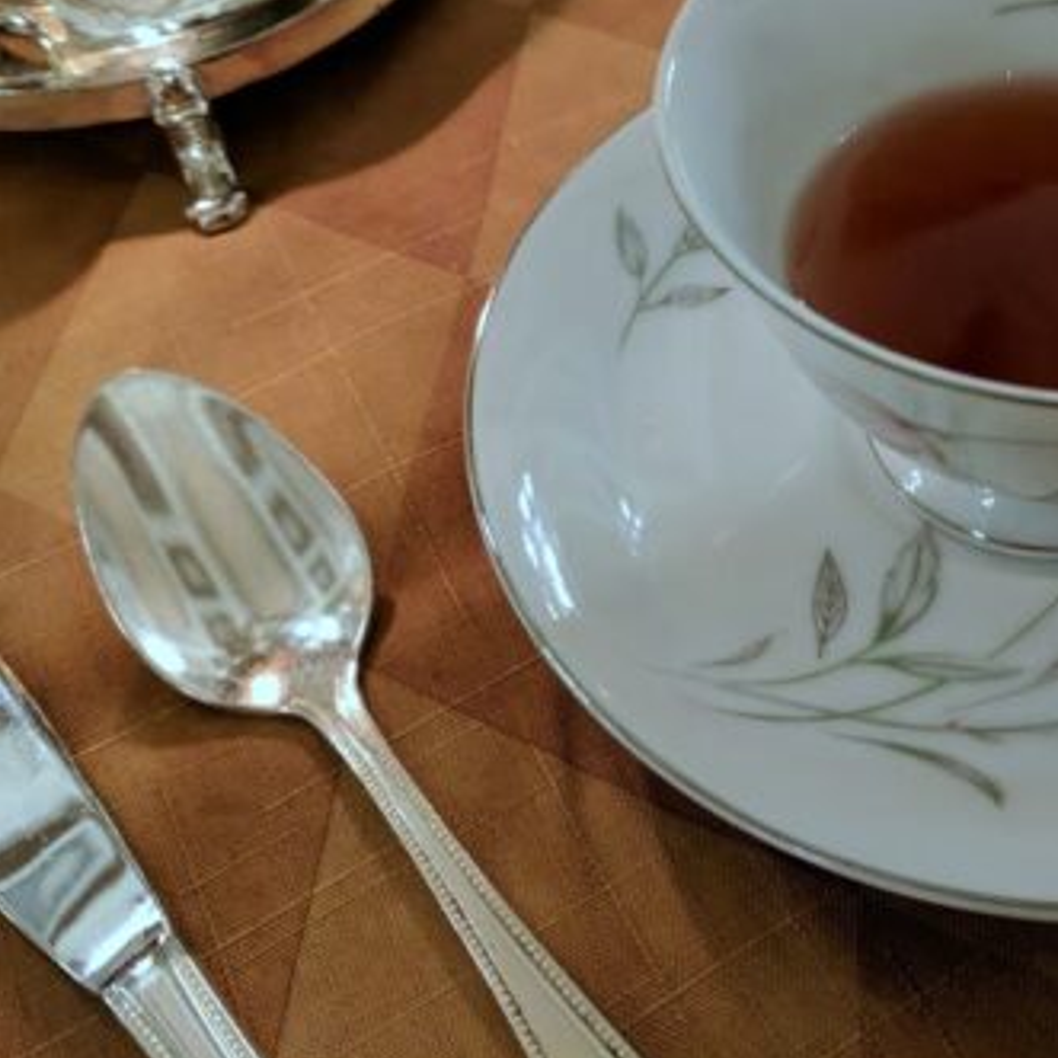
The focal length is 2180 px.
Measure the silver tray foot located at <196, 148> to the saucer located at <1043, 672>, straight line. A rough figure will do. Approx. 159 mm
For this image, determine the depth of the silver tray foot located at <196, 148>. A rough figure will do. Approx. 333 mm
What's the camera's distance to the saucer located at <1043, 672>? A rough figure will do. Approx. 252 mm
